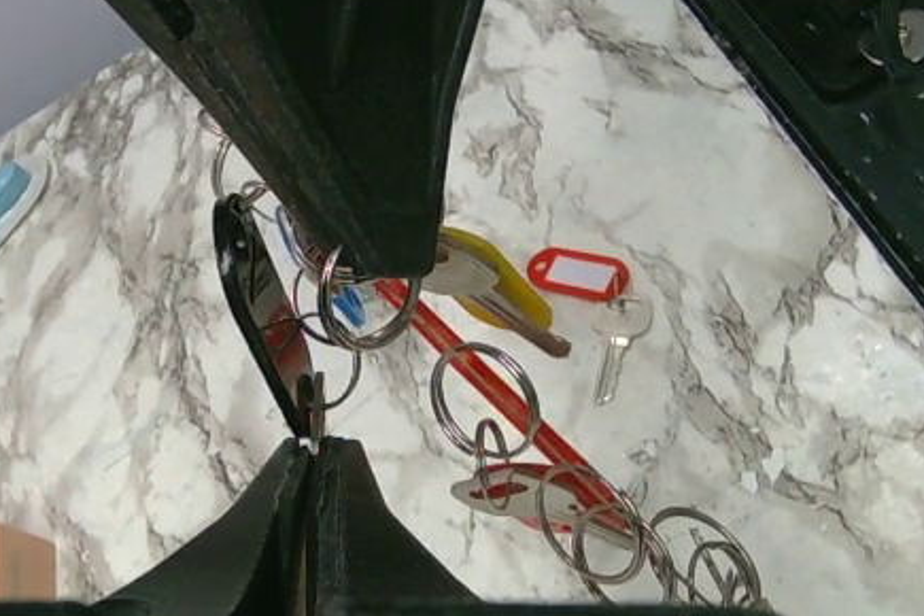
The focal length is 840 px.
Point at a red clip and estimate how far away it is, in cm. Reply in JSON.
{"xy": [593, 277], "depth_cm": 37.3}
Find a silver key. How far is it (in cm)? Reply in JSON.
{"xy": [621, 319], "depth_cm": 36.1}
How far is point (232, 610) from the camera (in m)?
0.072
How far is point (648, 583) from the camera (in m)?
0.309
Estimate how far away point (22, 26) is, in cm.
66.1
